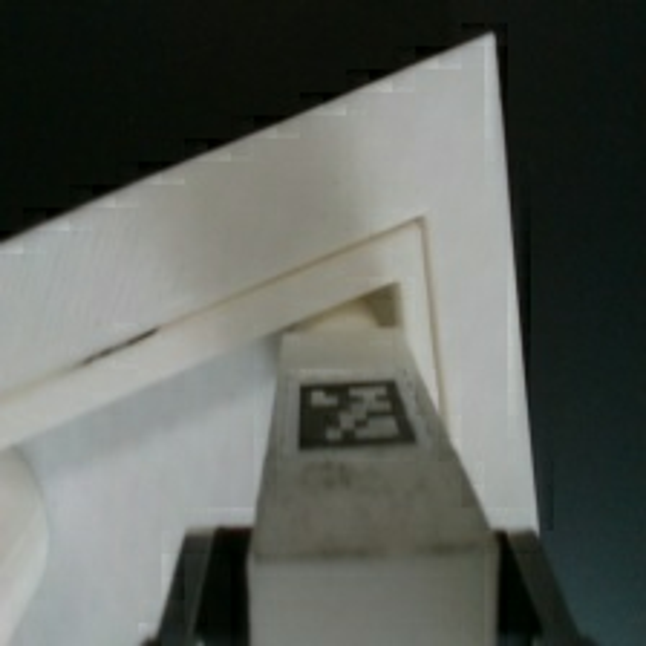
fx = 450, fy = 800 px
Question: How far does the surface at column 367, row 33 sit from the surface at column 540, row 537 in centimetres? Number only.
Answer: 11.0

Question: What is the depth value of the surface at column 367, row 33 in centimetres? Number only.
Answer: 13.4

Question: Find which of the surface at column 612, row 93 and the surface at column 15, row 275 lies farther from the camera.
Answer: surface at column 612, row 93

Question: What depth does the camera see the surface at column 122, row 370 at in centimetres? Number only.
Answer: 11.9

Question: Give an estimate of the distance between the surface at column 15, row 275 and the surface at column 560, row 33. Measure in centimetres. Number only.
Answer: 15.5

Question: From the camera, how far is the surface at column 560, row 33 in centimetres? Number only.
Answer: 13.5

